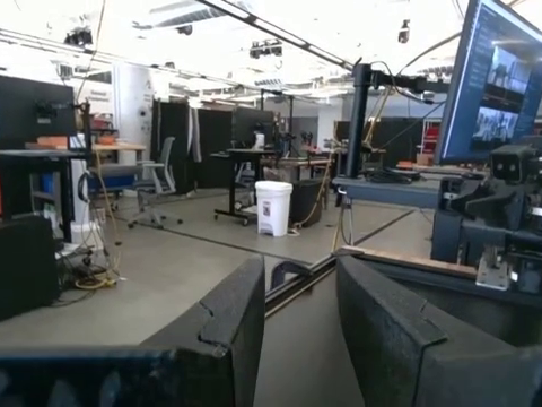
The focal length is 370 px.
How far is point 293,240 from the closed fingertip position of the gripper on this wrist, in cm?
410.0

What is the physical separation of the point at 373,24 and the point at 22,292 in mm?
5542

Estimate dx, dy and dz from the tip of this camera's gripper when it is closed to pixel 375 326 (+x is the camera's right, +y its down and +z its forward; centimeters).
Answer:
(1.2, 0.5, -3.4)

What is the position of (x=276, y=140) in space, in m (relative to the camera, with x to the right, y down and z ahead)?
(0.071, -0.858, 5.027)

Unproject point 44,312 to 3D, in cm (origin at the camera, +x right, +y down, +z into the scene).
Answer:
(-142.7, 68.7, 226.9)

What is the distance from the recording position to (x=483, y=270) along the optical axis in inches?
27.30

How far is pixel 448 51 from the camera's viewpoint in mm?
4915

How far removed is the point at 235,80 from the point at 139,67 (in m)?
1.542

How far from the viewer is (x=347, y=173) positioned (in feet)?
4.226

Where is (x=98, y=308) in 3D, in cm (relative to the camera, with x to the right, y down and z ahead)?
(-112.0, 67.9, 235.2)

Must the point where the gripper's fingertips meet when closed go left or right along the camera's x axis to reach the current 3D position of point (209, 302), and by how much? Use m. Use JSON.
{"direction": "left", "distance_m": 0.022}

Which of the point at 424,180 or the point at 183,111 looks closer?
the point at 424,180

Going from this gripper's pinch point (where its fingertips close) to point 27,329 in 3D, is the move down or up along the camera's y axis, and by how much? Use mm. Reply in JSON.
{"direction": "down", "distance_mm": 704}

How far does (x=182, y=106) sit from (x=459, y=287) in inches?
203.34

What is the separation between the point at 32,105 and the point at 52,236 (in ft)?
3.484

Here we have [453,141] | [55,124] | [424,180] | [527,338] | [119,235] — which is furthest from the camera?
[119,235]

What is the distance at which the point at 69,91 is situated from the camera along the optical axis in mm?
2887

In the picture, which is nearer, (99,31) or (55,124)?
(55,124)

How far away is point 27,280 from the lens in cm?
222.8

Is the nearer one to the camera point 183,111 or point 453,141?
point 453,141

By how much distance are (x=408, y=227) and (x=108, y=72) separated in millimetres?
5044

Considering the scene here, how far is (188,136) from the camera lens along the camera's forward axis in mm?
5320

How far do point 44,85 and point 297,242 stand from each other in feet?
9.055

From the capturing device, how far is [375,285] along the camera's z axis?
3.26 inches

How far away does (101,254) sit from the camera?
3.176m

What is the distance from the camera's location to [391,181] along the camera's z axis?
124.2 cm

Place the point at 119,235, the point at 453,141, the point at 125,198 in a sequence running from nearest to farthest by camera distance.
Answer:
the point at 453,141 → the point at 119,235 → the point at 125,198
